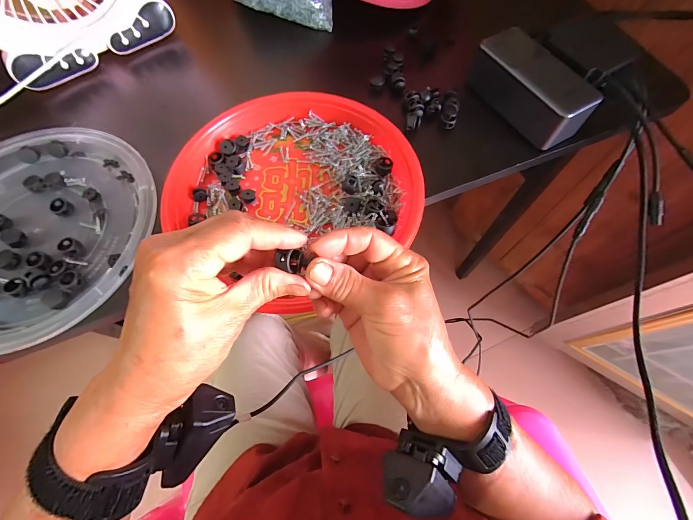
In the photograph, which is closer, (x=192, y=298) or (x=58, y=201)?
(x=192, y=298)

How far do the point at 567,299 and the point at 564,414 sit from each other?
623 mm

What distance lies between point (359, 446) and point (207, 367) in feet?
0.977

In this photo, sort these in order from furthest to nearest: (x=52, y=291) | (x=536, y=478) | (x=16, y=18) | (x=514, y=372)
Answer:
(x=514, y=372) > (x=16, y=18) > (x=52, y=291) > (x=536, y=478)

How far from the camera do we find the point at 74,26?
384 millimetres

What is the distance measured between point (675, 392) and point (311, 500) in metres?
0.930

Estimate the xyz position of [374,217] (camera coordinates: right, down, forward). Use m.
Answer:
(0.026, -0.039, 0.294)

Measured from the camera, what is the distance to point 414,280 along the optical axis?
0.212 metres

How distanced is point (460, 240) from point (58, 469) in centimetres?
110.1

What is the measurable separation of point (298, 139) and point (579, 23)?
37.6cm

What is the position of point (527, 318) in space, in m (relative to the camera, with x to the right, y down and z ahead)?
(0.568, 0.183, 1.021)

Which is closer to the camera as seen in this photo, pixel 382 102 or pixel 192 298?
pixel 192 298

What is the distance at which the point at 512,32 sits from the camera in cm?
34.2

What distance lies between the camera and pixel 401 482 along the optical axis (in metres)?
0.201

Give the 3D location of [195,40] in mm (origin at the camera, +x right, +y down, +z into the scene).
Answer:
(-261, -379, 560)

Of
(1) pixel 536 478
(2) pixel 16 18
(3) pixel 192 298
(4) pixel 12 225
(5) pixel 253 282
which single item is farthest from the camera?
(2) pixel 16 18

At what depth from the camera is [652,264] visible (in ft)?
1.955

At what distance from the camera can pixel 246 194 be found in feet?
1.045

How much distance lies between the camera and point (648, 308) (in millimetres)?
575

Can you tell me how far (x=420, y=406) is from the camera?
0.215 m

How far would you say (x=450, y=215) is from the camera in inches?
43.20

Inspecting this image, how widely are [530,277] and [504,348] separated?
45.1 centimetres

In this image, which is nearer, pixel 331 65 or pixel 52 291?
pixel 52 291
